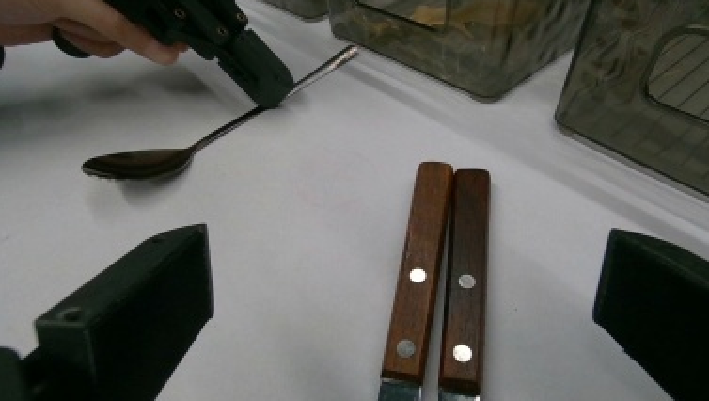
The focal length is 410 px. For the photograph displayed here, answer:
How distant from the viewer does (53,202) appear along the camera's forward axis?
0.213 metres

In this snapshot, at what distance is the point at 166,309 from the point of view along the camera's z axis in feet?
0.249

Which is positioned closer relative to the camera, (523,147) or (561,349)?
(561,349)

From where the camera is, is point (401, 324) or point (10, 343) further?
point (10, 343)

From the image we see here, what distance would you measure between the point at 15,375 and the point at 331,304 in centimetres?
10.8

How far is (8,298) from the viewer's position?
173 mm

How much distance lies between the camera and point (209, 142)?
0.233 m

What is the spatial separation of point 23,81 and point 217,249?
26.2 centimetres

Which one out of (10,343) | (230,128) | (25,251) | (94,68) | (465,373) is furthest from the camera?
(94,68)

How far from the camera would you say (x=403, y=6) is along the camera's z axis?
0.966 feet

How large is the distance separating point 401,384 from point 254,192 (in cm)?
11.6

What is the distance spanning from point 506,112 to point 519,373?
0.466 ft

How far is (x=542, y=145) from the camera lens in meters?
0.200

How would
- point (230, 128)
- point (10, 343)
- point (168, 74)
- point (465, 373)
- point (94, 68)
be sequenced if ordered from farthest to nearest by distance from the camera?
point (94, 68) > point (168, 74) > point (230, 128) > point (10, 343) > point (465, 373)

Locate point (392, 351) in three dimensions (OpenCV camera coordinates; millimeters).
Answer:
(12, 48, 129)

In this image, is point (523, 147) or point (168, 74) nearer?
point (523, 147)

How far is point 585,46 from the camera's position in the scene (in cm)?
17.6

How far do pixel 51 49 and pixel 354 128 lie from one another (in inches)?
11.77

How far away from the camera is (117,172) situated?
0.663 feet

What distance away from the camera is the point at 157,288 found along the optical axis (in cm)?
7.3

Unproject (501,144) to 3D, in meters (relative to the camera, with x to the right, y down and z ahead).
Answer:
(0.073, -0.028, 0.204)

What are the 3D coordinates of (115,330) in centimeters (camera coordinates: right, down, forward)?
(-3.7, 2.0, 6.3)

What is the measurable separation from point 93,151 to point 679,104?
32.4 centimetres
